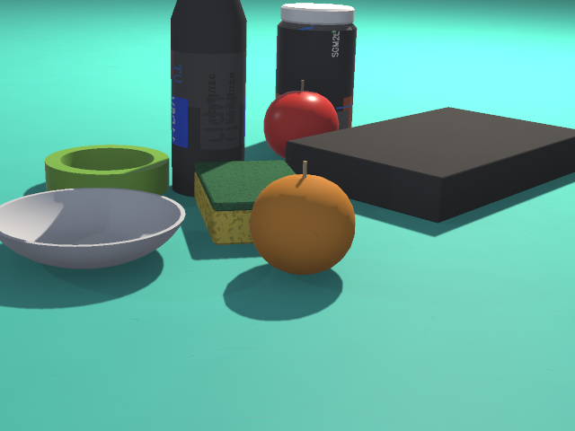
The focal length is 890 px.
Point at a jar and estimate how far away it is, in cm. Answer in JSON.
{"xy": [318, 54], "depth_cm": 85.8}
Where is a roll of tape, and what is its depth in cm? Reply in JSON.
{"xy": [108, 161], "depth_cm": 76.9}
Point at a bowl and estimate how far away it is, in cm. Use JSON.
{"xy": [88, 225], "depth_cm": 62.0}
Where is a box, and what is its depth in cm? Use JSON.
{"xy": [437, 160], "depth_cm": 71.1}
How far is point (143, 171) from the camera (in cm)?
69.6
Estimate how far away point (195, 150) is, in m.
0.704
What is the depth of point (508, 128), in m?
0.838
